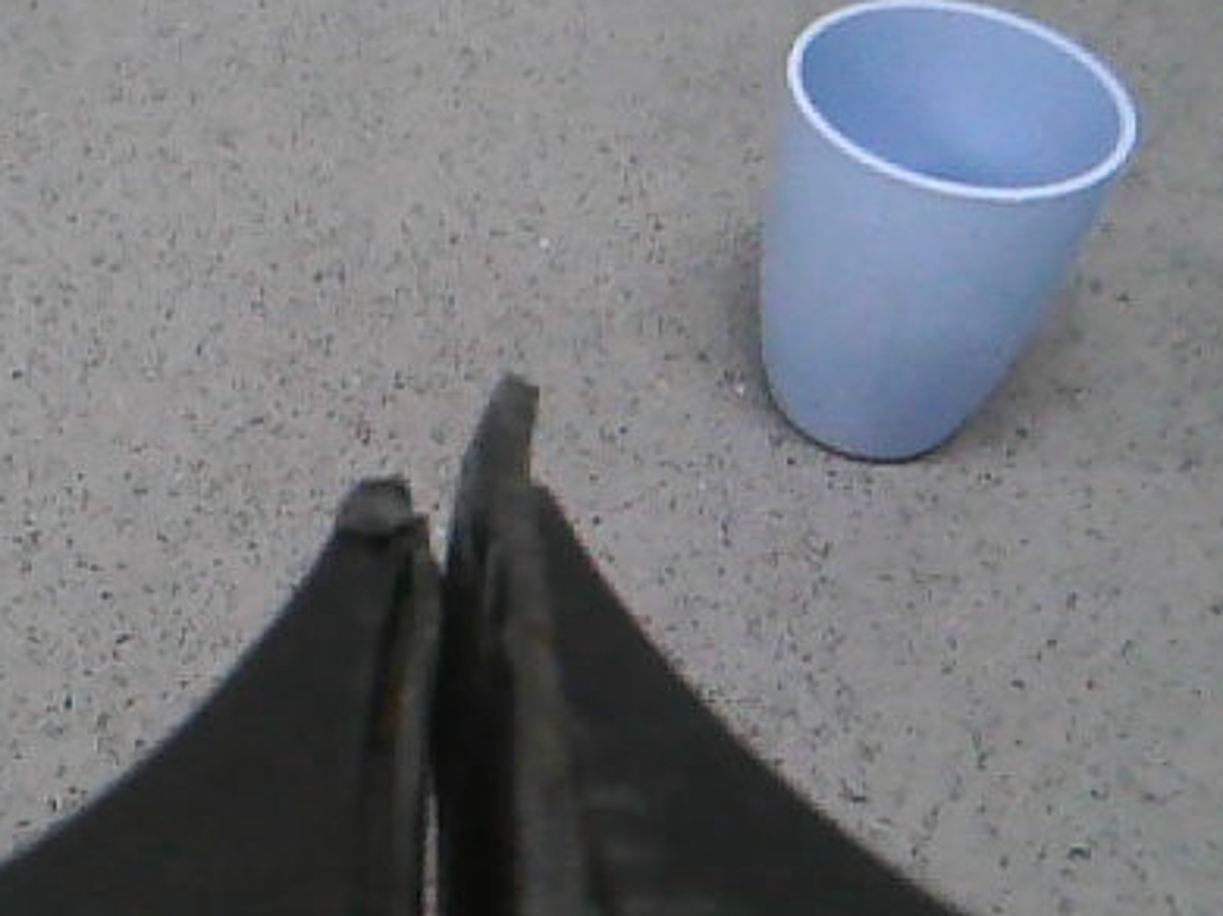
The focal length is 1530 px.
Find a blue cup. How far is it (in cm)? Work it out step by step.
Location: (954, 149)
Edges: (794, 425), (1007, 13)
Apparent span = √((1007 − 794)² + (425 − 13)²) = 464 px
Actual span ≈ 11.9 cm
Depth = focal length × actual span ÷ apparent span = 1530 × 11.9 ÷ 464 = 39.2 cm
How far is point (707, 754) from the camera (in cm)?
7.9
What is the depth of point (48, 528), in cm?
38.3
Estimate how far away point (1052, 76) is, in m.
0.379
